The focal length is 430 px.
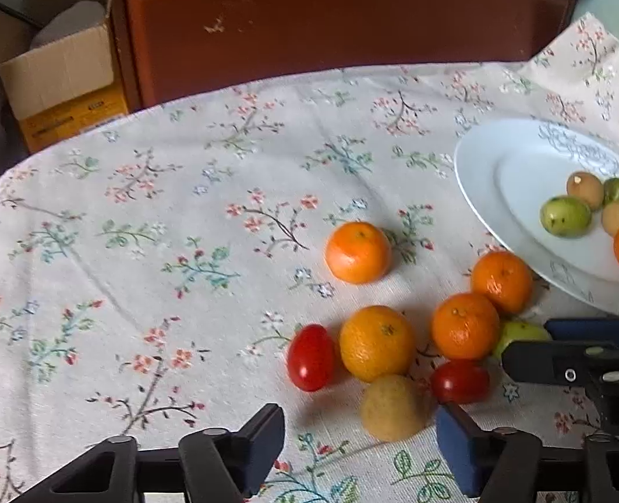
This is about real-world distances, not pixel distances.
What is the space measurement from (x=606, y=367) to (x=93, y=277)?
25.0 centimetres

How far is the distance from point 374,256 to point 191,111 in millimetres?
208

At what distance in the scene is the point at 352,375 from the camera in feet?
0.612

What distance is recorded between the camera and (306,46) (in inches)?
13.30

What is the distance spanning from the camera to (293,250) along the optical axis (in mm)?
239

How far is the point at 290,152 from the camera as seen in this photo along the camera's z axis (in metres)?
0.298

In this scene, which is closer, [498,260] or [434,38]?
[498,260]

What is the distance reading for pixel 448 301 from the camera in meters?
0.190

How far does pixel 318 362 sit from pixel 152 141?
0.223 meters

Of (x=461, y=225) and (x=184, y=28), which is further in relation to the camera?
(x=184, y=28)

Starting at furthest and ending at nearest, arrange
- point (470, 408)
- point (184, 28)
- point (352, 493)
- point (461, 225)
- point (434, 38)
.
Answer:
1. point (434, 38)
2. point (184, 28)
3. point (461, 225)
4. point (470, 408)
5. point (352, 493)

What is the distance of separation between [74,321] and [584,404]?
0.873 feet

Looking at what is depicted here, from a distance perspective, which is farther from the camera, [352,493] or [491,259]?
[491,259]

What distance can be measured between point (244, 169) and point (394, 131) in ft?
0.388

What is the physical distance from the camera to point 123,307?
21.2 cm

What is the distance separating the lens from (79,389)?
0.587 ft

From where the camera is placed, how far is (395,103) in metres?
0.336

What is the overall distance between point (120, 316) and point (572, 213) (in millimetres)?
263

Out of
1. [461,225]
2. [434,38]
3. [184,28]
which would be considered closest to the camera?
[461,225]

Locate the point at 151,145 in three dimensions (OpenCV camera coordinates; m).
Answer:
(-0.120, -0.082, 0.306)

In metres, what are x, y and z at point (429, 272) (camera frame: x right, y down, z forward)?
(0.065, 0.011, 0.229)

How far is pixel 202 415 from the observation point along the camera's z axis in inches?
6.85

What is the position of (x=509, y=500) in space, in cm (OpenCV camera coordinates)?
(3.5, 4.4, 6.2)
